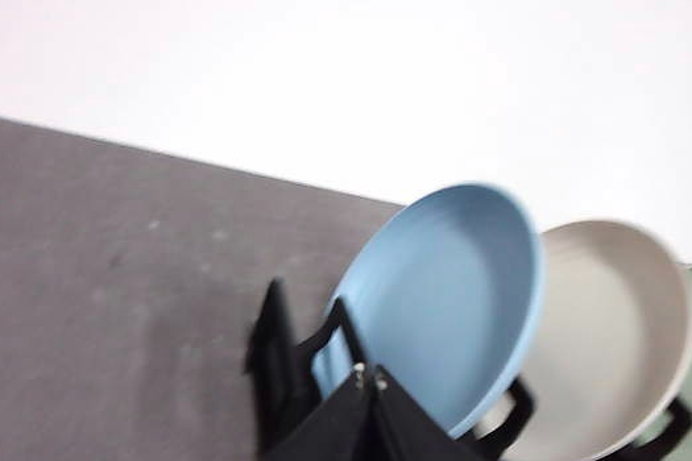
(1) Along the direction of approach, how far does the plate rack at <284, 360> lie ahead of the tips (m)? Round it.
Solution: 0.20 m
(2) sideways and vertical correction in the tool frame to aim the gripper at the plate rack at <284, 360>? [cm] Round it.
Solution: left 5 cm / down 11 cm
